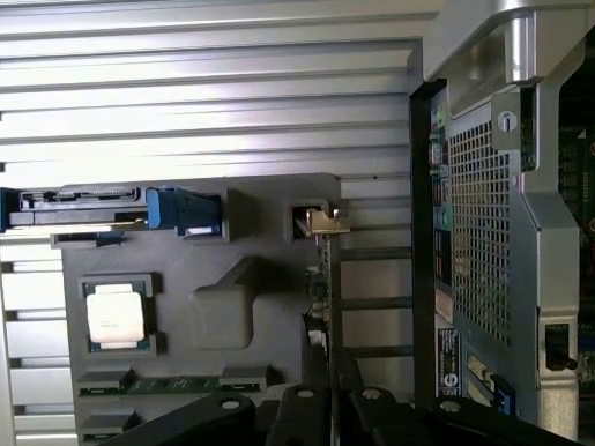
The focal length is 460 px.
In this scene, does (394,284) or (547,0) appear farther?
(394,284)

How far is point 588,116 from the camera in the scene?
1.075ft

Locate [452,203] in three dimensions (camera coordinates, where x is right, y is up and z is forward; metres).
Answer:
(0.100, 0.012, 0.294)

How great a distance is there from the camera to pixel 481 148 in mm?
241

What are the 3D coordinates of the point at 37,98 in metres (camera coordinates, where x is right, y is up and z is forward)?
(-0.203, 0.097, 0.354)

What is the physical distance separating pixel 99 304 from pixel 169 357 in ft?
0.224

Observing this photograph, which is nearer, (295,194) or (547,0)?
(547,0)

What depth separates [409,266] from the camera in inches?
14.10

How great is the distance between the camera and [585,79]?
12.79 inches

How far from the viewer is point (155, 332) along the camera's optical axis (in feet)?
1.166

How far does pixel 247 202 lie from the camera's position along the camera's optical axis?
352 millimetres

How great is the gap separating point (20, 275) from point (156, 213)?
0.243 metres

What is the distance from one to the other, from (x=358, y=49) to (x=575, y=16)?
0.615 ft

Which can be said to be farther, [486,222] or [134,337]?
[134,337]

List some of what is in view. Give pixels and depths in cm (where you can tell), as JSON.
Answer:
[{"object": "silver square CPU chip", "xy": [114, 314], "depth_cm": 34.3}, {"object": "blue-framed silver hard drive", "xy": [82, 203], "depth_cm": 20.1}, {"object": "card", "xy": [319, 300]}]

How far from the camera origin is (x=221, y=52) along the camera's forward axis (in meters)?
0.349

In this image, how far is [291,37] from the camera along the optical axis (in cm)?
34.7

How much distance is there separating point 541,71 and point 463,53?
0.061 m
